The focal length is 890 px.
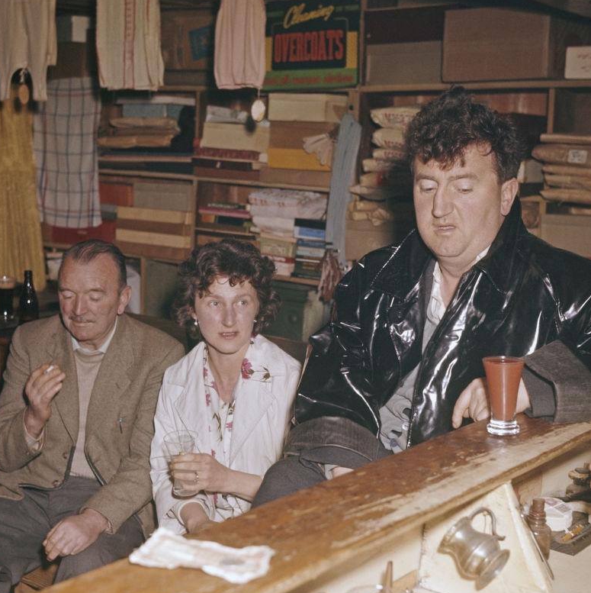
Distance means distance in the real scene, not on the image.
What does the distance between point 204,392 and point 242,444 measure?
0.22m

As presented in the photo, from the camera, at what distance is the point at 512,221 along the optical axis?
8.14 ft

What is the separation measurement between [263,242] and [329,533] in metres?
4.90

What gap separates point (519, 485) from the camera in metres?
2.28

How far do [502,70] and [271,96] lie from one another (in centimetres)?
167

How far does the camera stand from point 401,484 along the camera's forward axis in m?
1.56

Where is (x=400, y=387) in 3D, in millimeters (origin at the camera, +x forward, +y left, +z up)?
(2519, -297, -257)

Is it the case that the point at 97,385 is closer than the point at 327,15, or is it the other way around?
the point at 97,385

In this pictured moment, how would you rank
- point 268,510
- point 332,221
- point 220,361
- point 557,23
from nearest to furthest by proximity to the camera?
point 268,510 → point 220,361 → point 557,23 → point 332,221

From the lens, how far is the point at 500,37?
16.2 ft

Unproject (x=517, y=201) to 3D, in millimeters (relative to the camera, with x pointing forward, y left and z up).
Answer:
(2523, -621, 266)

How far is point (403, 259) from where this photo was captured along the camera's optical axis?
2.57 m

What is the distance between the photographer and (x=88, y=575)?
3.81 ft

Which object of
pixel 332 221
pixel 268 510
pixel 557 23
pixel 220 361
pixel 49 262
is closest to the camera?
pixel 268 510

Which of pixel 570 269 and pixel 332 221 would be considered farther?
pixel 332 221

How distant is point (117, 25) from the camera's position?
17.6ft

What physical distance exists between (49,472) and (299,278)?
3043 mm

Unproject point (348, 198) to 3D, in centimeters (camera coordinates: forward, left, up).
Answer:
(564, -33, 62)

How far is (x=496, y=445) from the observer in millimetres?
1866

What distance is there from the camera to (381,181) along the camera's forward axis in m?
5.48

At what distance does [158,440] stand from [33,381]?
471 millimetres

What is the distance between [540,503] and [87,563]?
1496 millimetres
